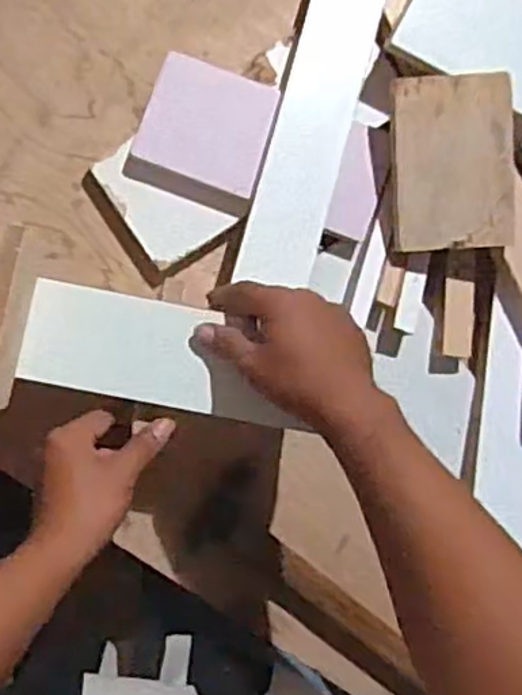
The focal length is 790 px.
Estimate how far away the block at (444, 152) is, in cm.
67.4
